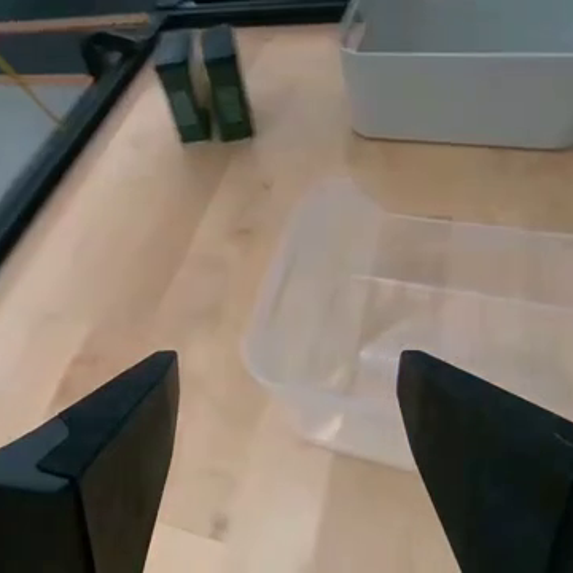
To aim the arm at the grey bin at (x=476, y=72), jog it 155 mm to the right and 77 mm up.
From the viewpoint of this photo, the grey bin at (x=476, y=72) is 356 mm away.
